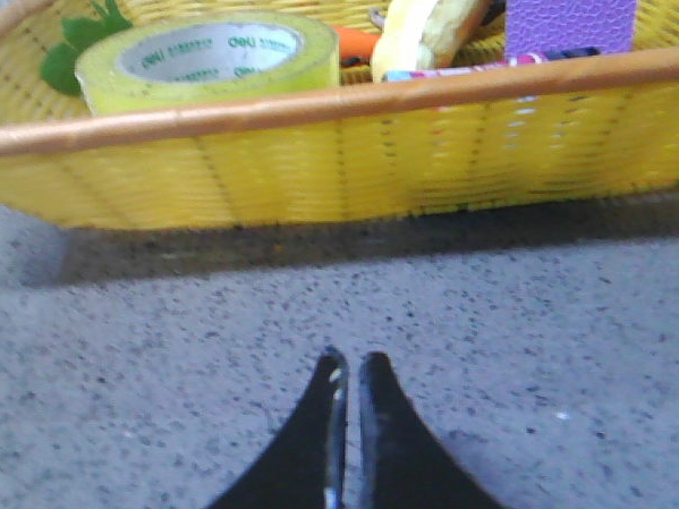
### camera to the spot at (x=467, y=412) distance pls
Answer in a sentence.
The distance between the lens and the spot at (x=467, y=412) is 160 mm.

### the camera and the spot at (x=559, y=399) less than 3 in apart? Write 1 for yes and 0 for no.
0

